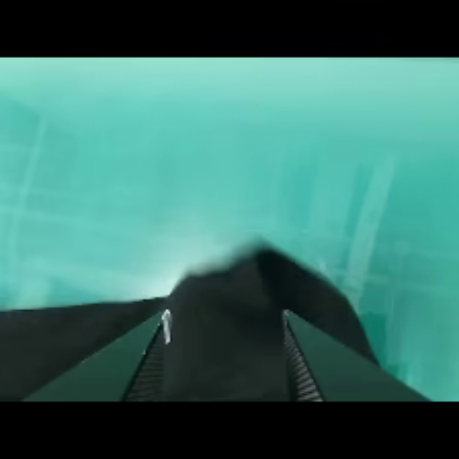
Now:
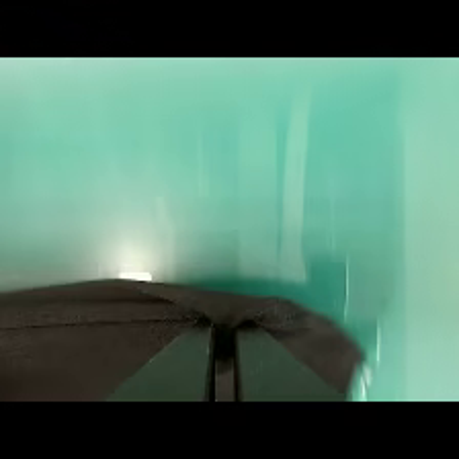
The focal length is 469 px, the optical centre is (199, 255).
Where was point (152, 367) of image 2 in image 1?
on the gripper
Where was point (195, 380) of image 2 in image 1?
on the gripper
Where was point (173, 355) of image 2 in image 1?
on the gripper
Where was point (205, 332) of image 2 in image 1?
on the gripper
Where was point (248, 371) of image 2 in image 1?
on the gripper
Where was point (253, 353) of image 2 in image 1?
on the gripper
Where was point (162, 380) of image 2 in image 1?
on the gripper
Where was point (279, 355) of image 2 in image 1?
on the gripper
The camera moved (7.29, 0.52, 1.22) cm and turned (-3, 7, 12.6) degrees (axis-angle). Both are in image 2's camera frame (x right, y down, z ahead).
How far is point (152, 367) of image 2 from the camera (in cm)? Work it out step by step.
In image 1: it moves with the camera, so can't triangulate
Estimated depth ≈ 11.9 cm
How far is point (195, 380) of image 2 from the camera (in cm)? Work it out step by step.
In image 1: it moves with the camera, so can't triangulate
Estimated depth ≈ 11.5 cm
